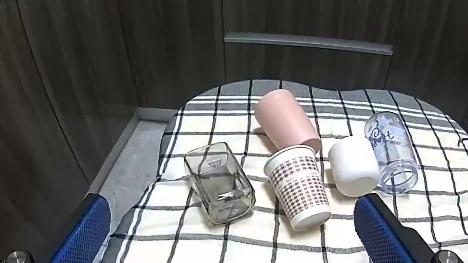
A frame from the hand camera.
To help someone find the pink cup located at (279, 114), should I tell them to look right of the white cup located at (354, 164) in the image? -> no
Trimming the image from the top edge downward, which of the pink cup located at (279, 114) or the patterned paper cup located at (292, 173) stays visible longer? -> the patterned paper cup
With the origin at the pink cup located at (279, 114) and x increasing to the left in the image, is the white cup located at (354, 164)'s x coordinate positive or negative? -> negative
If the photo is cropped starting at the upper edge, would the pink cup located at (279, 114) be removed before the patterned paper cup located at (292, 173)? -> yes
